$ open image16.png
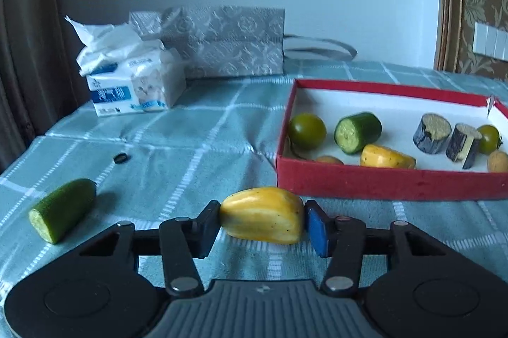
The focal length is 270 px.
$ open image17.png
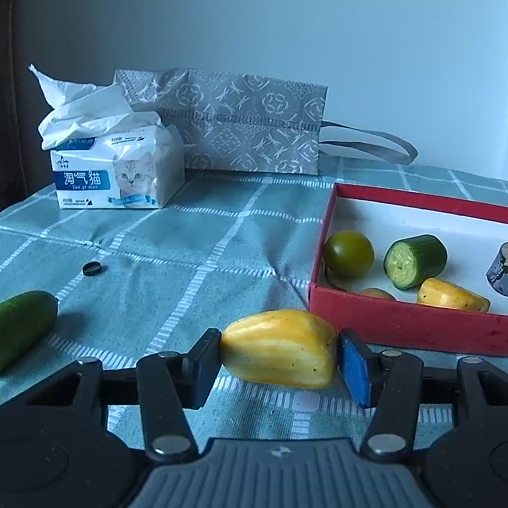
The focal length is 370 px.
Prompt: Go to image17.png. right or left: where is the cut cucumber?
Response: right

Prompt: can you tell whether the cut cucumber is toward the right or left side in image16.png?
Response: left

